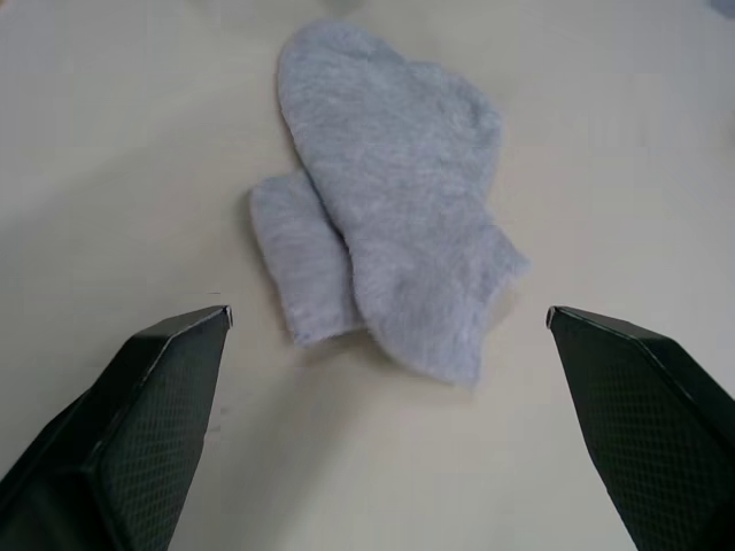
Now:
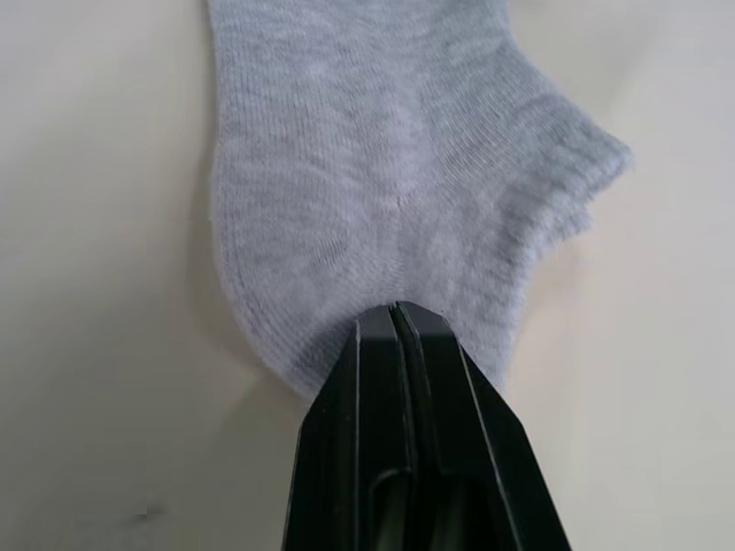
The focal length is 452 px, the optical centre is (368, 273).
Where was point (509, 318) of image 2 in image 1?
[436, 358]
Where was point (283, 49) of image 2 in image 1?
[338, 177]
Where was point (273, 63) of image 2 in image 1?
[331, 183]
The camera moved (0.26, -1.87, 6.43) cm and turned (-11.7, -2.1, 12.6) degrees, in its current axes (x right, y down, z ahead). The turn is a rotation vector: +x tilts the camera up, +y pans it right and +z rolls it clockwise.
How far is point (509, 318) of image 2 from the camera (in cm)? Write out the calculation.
In image 1: (436, 358)
Lens distortion: small
Corrected for the turn = (436, 358) rotated by (11.7, 2.1, -12.6) degrees = (459, 247)
Parallax in y = 247 - 318 = -71 px
Pixels from centre = 247 - 273 = -26 px
Depth = (focal length * move down - pixels from centre * move ahead) / parallax = (452 * (-1.87) - (-26) * 6.43) / (-71) = (-845.24 - (-167.18)) / (-71) = -678.06 / (-71) = 9.6 cm
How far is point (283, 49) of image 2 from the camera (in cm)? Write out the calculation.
In image 1: (338, 177)
Lens distortion: small
Corrected for the turn = (338, 177) rotated by (11.7, 2.1, -12.6) degrees = (321, 84)
Parallax in x = 321 - 283 = 38 px
Pixels from centre = 321 - 368 = -47 px
Depth = (focal length * move right - pixels from centre * move ahead) / parallax = (452 * 0.26 - (-47) * 6.43) / 38 = (117.52 - (-302.21)) / 38 = 419.73 / 38 = 11.0 cm
